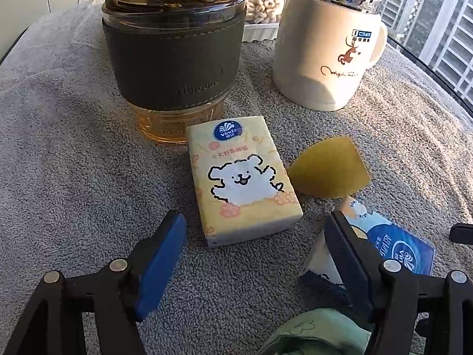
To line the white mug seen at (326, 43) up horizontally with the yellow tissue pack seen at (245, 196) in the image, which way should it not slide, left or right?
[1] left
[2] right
[2]
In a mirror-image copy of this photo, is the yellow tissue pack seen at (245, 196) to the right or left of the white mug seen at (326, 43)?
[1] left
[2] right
[2]
